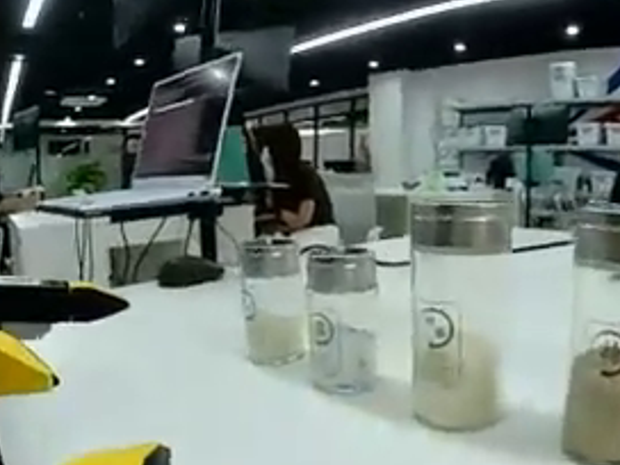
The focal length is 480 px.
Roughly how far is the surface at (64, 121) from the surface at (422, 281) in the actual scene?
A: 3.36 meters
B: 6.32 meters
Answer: B
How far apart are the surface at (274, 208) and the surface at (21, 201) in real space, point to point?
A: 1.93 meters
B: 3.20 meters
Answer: A
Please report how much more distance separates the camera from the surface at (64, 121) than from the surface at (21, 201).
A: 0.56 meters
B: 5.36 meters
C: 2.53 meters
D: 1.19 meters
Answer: C
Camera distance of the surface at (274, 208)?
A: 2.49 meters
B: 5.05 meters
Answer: A
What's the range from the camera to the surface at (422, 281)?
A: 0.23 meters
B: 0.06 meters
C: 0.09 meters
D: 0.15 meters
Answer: A
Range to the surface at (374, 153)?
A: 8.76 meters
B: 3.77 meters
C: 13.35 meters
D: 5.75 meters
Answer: D
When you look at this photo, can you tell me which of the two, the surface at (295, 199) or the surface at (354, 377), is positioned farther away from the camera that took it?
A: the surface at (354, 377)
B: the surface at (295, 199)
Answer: B
